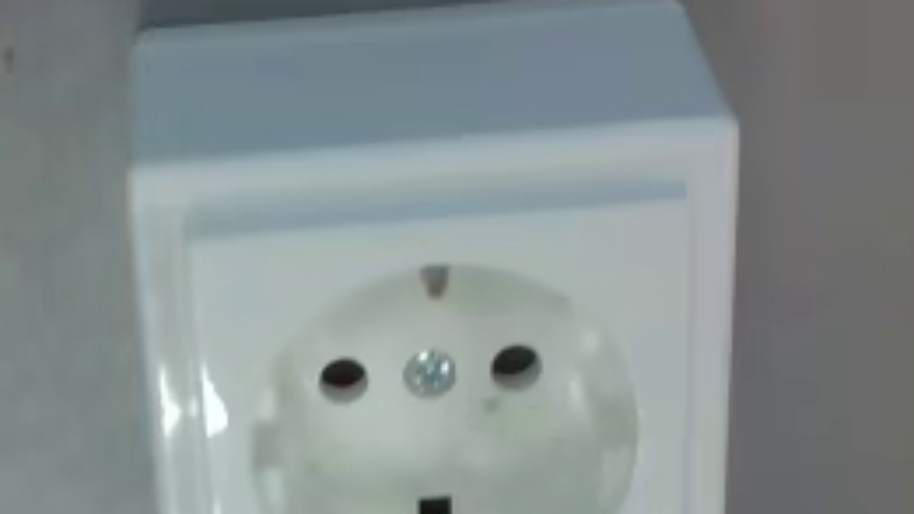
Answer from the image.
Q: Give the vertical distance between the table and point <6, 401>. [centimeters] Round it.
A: around 0 centimetres
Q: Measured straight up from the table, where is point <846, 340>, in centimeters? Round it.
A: around 0 centimetres
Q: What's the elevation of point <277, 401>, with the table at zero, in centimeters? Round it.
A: around 5 centimetres
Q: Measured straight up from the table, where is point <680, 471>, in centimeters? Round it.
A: around 5 centimetres
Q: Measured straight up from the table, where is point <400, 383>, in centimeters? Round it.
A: around 3 centimetres
